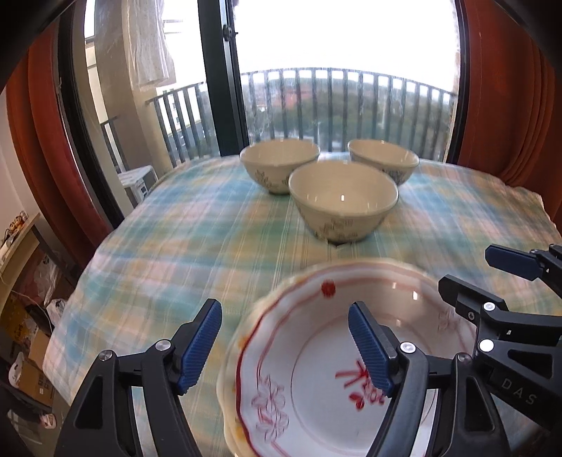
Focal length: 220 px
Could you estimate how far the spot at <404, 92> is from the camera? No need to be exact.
0.44 m

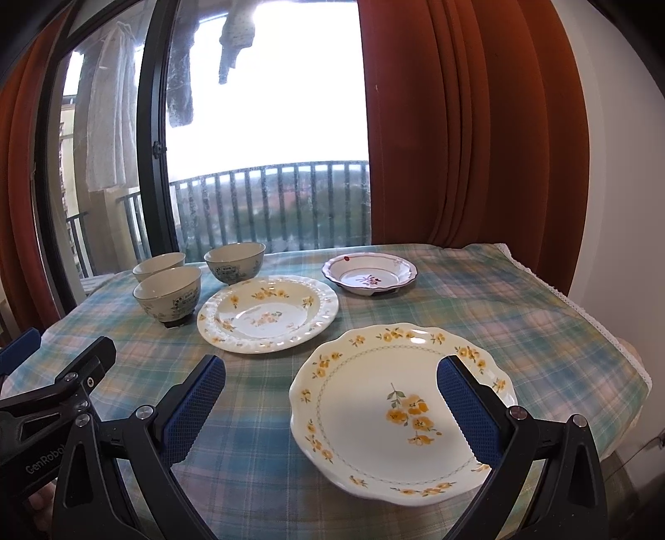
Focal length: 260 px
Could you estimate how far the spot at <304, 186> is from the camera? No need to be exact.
0.73 m

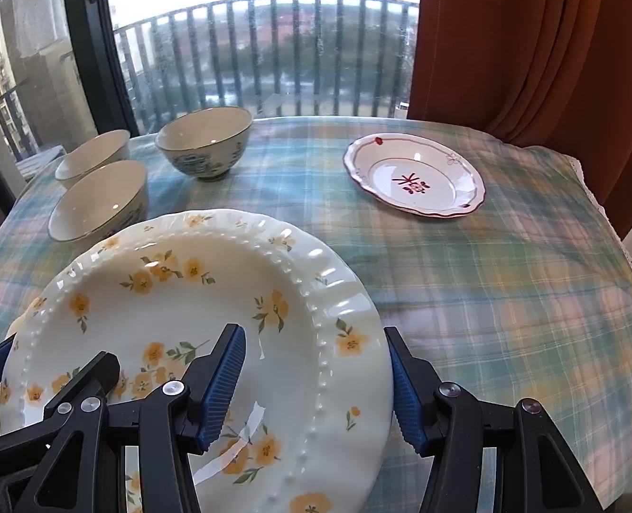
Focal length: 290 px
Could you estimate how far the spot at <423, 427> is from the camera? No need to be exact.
0.07 m

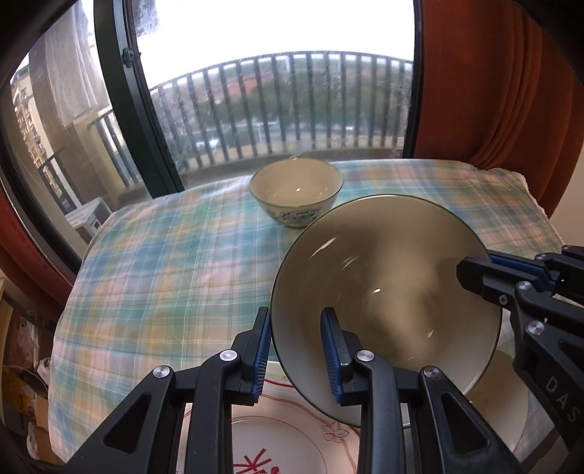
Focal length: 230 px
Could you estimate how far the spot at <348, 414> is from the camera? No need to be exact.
0.09 m

